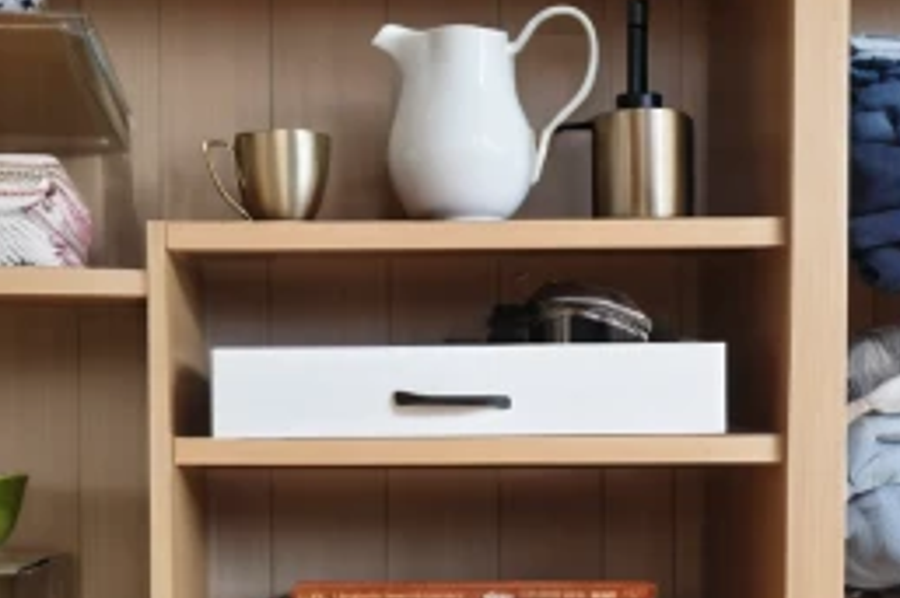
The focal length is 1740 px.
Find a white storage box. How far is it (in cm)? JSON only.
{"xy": [467, 389], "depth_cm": 136.9}
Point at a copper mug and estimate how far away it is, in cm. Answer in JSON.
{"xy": [274, 173], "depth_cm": 139.6}
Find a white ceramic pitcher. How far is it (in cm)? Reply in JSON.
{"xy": [471, 120], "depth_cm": 139.8}
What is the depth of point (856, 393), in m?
1.400
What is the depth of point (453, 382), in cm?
137.0
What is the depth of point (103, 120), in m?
1.583
